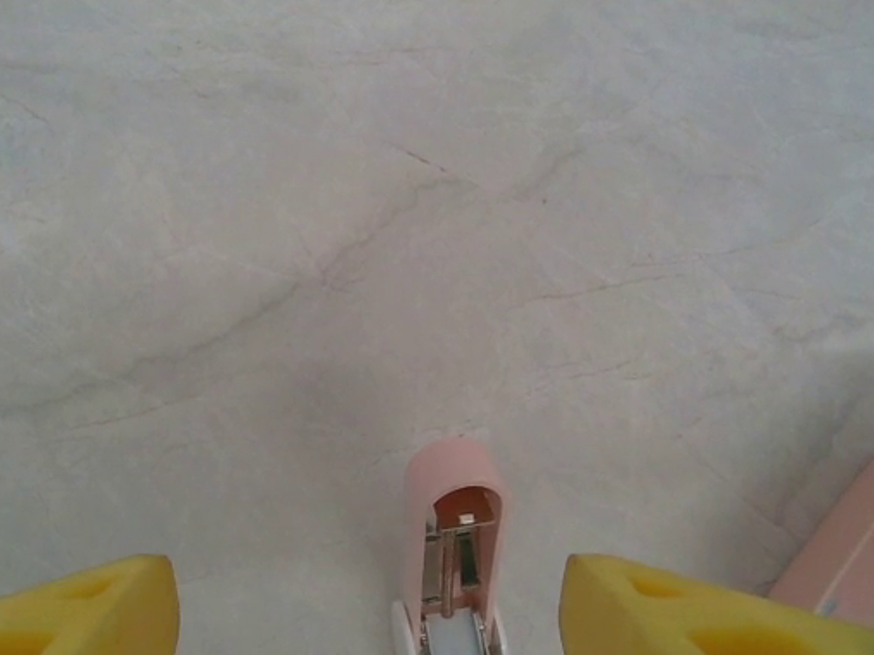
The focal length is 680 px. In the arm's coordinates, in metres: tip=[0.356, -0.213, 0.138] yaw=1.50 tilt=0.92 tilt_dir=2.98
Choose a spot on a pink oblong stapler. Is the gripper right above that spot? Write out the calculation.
Pink oblong stapler: pixel (449, 635)
Going straight down, the gripper lands at: (322, 631)
Error right in the image ≈ 0.032 m
Error up in the image ≈ -0.003 m
Image right, in the arm's axes = (cos(yaw), sin(yaw)) = (cos(1.50), sin(1.50)) = (0.071, 0.997)
Image up, in the arm's axes = (-sin(yaw), cos(yaw)) = (-0.997, 0.071)
Move = error right × image right + error up × image up = 0.032 × (0.071, 0.997) + (-0.003) × (-0.997, 0.071) = (0.005, 0.032) m
Goal = tip + move = (0.356, -0.213) + (0.005, 0.032) = (0.361, -0.181) m
Distance to move = √(0.005² + 0.032²) = 0.032 m
Lined up (within 0.02 m)? 0.032 ≥ 0.02, so no
